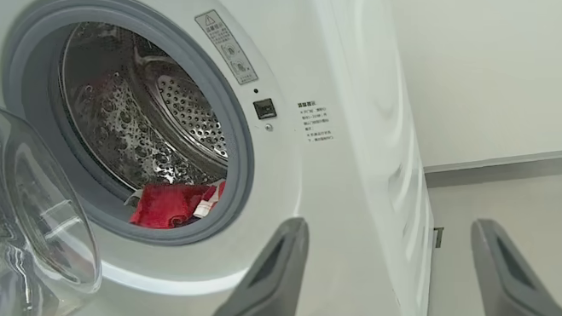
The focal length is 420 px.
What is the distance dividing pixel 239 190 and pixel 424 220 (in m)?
0.455

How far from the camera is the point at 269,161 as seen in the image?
1.689 feet

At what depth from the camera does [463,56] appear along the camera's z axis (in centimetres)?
92.7

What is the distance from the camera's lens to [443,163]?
105.6 cm

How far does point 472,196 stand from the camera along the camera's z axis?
3.425 feet

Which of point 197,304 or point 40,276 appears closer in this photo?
point 40,276

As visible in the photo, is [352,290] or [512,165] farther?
[512,165]

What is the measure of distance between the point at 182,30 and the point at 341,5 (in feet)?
0.542

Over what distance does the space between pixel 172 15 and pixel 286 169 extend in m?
0.190

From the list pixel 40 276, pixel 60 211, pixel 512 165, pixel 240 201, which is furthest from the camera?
pixel 512 165

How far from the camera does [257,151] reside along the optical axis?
0.515 m

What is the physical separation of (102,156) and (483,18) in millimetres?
771

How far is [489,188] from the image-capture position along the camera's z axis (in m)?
1.048

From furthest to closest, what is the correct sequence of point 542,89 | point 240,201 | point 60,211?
point 542,89 > point 240,201 > point 60,211

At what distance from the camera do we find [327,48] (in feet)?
1.399

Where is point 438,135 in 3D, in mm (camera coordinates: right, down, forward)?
(388, -61, 1025)

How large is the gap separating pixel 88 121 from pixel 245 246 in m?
0.317

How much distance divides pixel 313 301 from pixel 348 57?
1.050 ft

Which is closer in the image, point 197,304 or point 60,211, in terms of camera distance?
point 60,211

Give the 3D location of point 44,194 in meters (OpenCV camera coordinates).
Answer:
(-0.228, 0.039, 0.467)

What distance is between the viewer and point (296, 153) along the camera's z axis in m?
0.489

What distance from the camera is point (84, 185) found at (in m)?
0.652

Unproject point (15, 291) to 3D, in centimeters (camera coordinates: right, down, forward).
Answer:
(-21.7, 11.2, 38.4)
